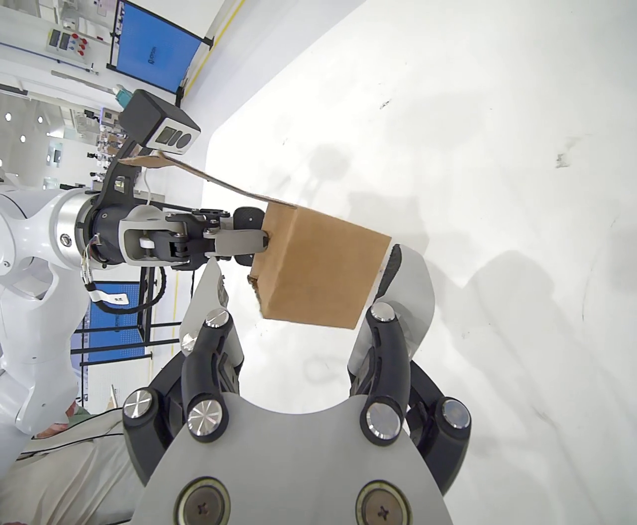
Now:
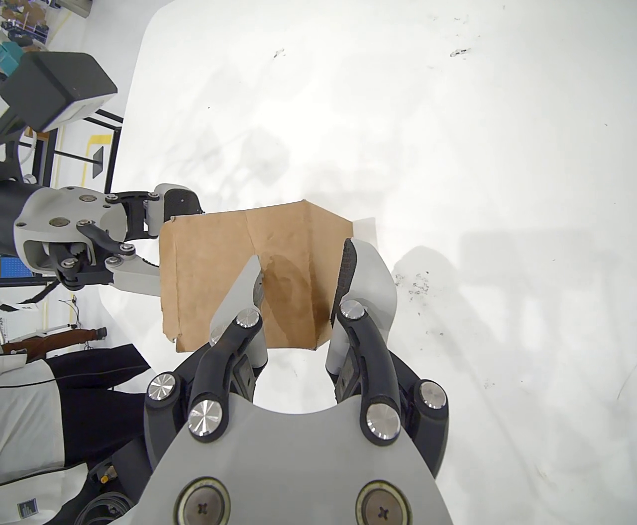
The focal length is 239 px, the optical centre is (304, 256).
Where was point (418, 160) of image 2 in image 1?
[375, 180]
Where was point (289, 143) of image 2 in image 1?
[300, 195]
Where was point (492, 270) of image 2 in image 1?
[439, 240]
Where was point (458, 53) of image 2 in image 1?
[384, 105]
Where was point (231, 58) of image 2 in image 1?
[260, 152]
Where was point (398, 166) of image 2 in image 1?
[364, 189]
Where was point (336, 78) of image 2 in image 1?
[319, 146]
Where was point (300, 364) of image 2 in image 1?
[329, 356]
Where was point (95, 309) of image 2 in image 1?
hidden
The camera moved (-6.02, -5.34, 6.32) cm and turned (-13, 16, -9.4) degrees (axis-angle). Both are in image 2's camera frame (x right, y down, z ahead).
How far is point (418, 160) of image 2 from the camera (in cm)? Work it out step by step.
Match in image 1: (375, 180)
Lens distortion: too large to triangulate
Estimated depth ≈ 16.8 cm
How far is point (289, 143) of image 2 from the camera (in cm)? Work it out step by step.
Match in image 1: (300, 195)
Lens distortion: small
Without the rotation = (300, 195) rotated by (13, -16, 9.4) degrees = (244, 123)
Disparity in x = 244 - 289 = -45 px
Pixels from centre = 244 - 304 = -60 px
Depth = (focal length · move right - pixels from centre · move ahead) / disparity = (239 · (-6.02) - (-60) · 6.32) / (-45) = (-1438.78 - (-379.2)) / (-45) = -1059.58 / (-45) = 23.5 cm
